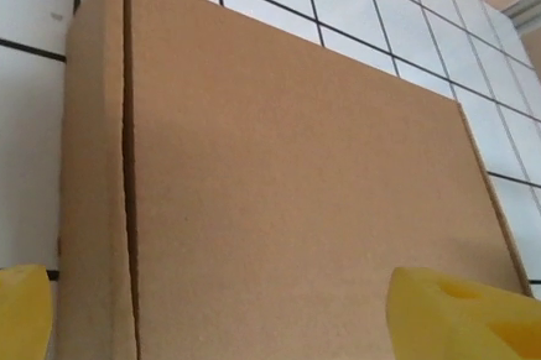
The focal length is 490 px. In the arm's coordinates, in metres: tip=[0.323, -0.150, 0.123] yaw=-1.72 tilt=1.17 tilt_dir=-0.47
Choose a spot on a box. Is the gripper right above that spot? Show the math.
Box: pixel (254, 176)
Going straight down, the gripper lands at: (24, 356)
Gap right in the picture ~ 0.063 m
Gap up in the picture ~ 0.067 m
Picture right, in the arm's axes = (cos(yaw), sin(yaw)) = (cos(-1.72), sin(-1.72)) = (-0.149, -0.989)
Picture up, in the arm's axes = (-sin(yaw), cos(yaw)) = (0.989, -0.149)
Move = gap right * picture right + gap up * picture up = 0.063 * (-0.149, -0.989) + 0.067 * (0.989, -0.149) = (0.057, -0.072) m
Target = tip + move = (0.323, -0.150) + (0.057, -0.072) = (0.380, -0.222) m
Length of the move = sqrt(0.057**2 + (-0.072)**2) = 0.092 m
Lined up (within 0.02 m)? 0.092 >= 0.02, so no
